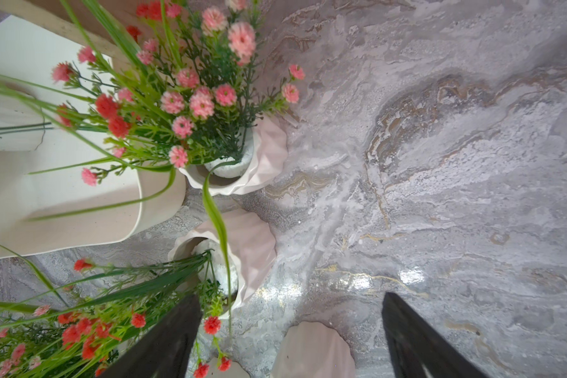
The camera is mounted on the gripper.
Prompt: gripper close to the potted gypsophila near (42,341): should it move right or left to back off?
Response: right

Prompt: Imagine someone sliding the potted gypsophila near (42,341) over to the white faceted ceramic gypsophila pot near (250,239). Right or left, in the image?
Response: right

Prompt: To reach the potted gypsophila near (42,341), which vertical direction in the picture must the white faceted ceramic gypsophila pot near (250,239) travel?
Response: down

